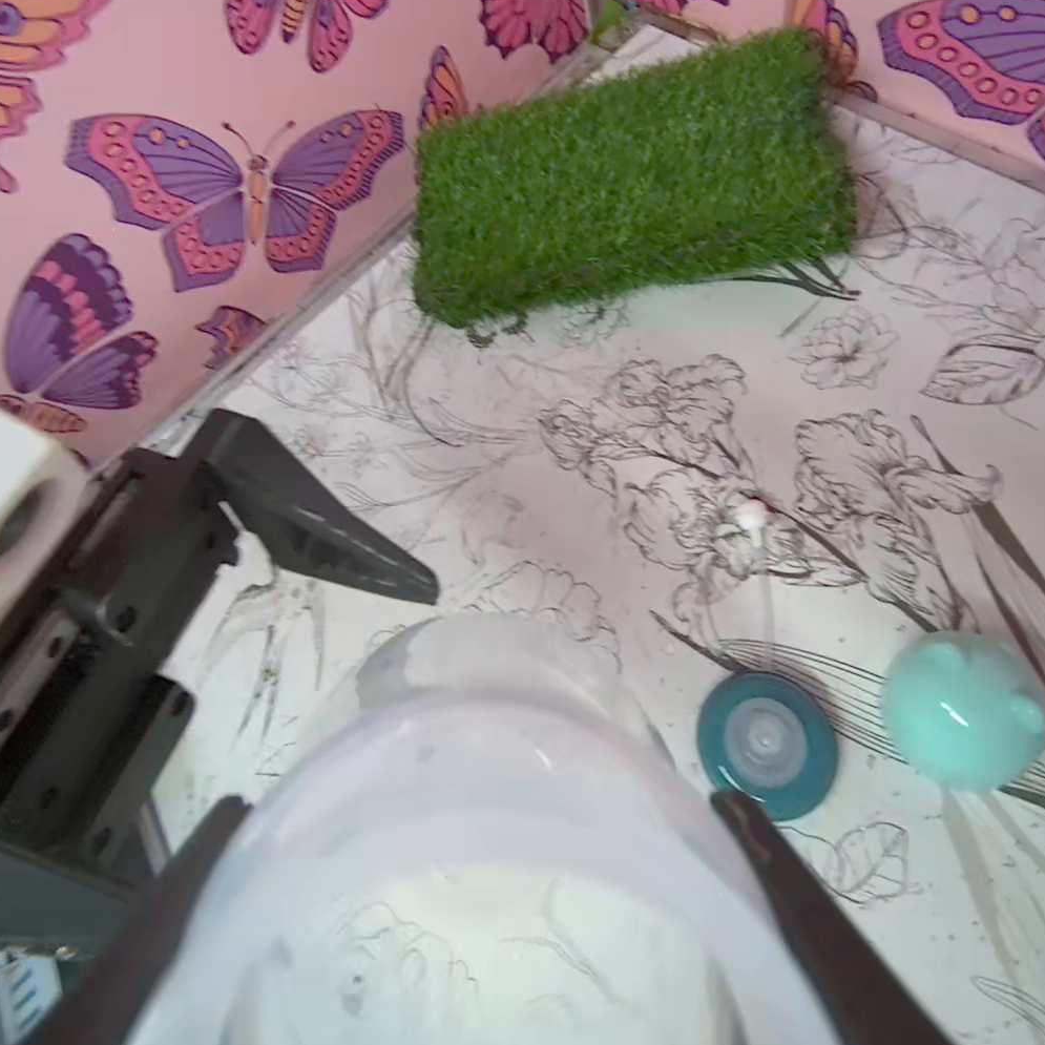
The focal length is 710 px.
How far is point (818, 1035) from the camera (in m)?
0.066
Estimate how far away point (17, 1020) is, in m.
0.447
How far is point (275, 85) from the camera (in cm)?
60.8
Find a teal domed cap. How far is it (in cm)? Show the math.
Position in the image: (963, 694)
Edge pixels: (910, 764), (1020, 654)
Size in the image = √((1020 − 910)² + (764 − 654)²) = 156 px
True size ≈ 6.9 cm
Distance = focal length × true size / size in the image = 710 × 6.9 / 156 = 31.4 cm
